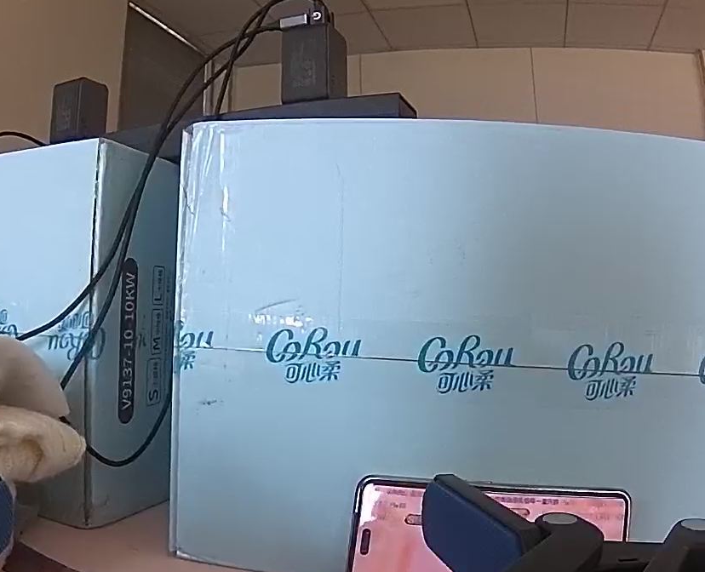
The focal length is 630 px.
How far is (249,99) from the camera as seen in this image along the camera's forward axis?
167.28 inches

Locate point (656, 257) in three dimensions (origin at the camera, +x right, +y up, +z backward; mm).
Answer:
(176, 18, -334)

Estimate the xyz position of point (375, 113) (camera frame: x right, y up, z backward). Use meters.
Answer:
(0.017, 0.108, -0.392)

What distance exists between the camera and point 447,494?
120 mm

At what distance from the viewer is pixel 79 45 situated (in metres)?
2.87

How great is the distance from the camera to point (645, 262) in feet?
1.10

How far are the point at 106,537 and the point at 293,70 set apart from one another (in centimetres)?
34.7

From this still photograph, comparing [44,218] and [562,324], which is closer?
[562,324]

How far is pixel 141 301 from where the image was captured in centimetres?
42.2

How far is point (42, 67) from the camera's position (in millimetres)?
2618

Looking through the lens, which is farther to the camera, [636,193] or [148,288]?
[148,288]

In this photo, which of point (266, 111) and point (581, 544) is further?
point (266, 111)

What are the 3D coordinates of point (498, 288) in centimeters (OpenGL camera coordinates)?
(8.0, -0.1, -34.2)

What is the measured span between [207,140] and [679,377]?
307 millimetres

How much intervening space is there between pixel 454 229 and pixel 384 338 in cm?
7.1

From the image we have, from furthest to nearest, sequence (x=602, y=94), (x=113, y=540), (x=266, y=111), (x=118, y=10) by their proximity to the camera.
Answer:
1. (x=602, y=94)
2. (x=118, y=10)
3. (x=266, y=111)
4. (x=113, y=540)

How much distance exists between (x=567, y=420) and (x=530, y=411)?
23mm

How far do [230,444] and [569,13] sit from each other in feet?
12.12

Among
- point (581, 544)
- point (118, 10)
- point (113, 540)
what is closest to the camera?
point (581, 544)

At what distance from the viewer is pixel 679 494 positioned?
0.33 m

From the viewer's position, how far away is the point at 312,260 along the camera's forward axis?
1.158ft

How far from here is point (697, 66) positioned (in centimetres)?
354.5

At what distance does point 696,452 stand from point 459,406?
15.1 centimetres
